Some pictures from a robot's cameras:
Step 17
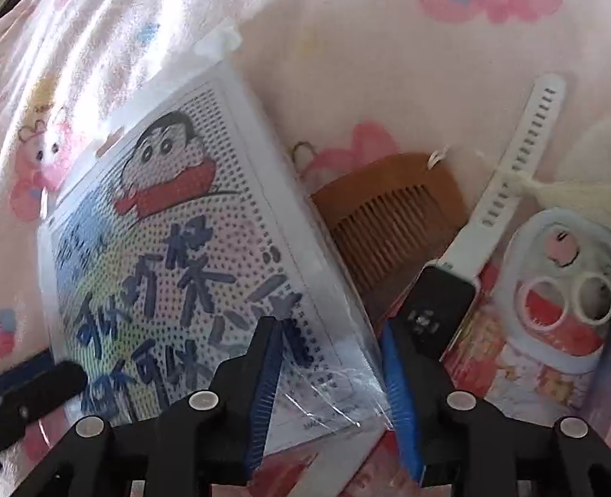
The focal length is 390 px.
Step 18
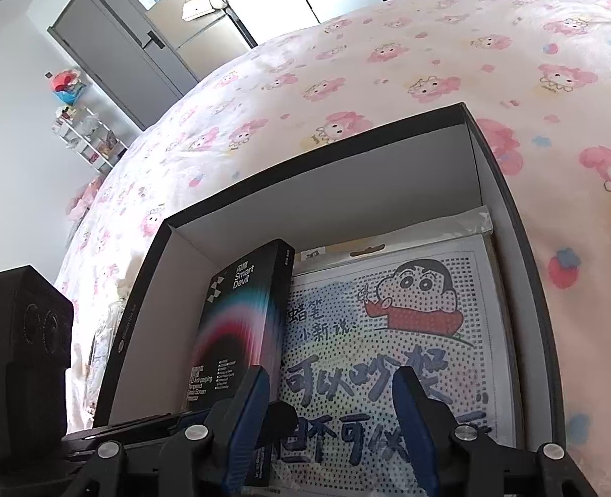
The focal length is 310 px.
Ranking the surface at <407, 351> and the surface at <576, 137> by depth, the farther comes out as the surface at <576, 137>.
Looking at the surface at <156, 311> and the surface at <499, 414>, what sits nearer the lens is the surface at <499, 414>.
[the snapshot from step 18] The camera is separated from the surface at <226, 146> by 56.4 cm.
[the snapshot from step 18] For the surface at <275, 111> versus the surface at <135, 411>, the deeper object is the surface at <275, 111>.
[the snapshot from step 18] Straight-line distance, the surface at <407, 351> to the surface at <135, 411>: 24.0 cm.
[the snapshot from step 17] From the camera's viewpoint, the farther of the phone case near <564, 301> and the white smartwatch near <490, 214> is the white smartwatch.
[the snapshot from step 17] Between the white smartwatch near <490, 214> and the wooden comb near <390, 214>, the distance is 4.1 cm.
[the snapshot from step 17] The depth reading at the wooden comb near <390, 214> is 15.4 cm.
